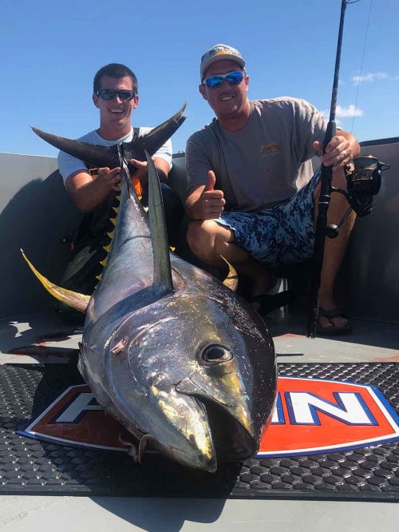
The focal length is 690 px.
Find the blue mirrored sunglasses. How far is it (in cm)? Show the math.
Pixel: (222, 77)
Edges: (203, 83), (244, 75)
Apparent size = sqrt((244 - 203)**2 + (83 - 75)**2) = 42 px
Physical size ~ 14.1 cm
Depth = focal length * physical size / apparent size = 690 * 14.1 / 42 = 231.6 cm
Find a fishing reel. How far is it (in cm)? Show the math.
Pixel: (360, 188)
Edges: (335, 237), (375, 157)
Apparent size = sqrt((375 - 335)**2 + (237 - 157)**2) = 89 px
Physical size ~ 24.8 cm
Depth = focal length * physical size / apparent size = 690 * 24.8 / 89 = 192.3 cm
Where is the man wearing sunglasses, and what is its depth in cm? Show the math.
Pixel: (262, 183)
Edges: (219, 44), (320, 331)
Apparent size = sqrt((320 - 219)**2 + (331 - 44)**2) = 304 px
Physical size ~ 101.2 cm
Depth = focal length * physical size / apparent size = 690 * 101.2 / 304 = 229.7 cm
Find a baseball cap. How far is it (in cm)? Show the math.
Pixel: (219, 56)
Edges: (201, 61), (239, 53)
Apparent size = sqrt((239 - 201)**2 + (61 - 53)**2) = 39 px
Physical size ~ 13.0 cm
Depth = focal length * physical size / apparent size = 690 * 13.0 / 39 = 230.0 cm
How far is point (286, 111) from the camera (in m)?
2.310
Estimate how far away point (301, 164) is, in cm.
234.8
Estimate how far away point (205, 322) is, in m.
1.414
